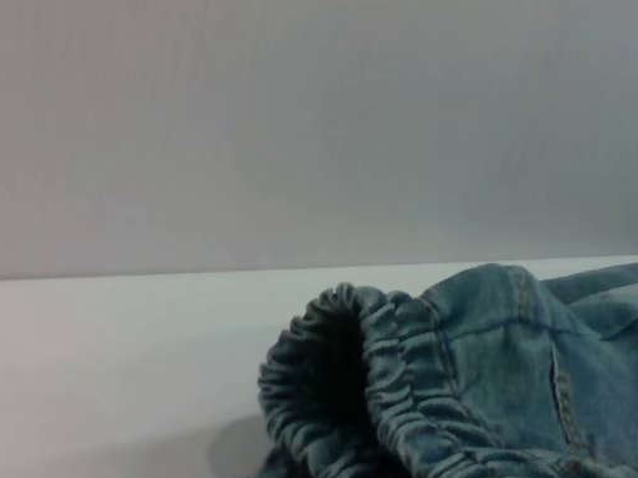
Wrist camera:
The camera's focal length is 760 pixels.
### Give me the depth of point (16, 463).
250 mm

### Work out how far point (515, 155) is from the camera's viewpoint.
442 mm

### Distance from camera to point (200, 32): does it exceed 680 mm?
no

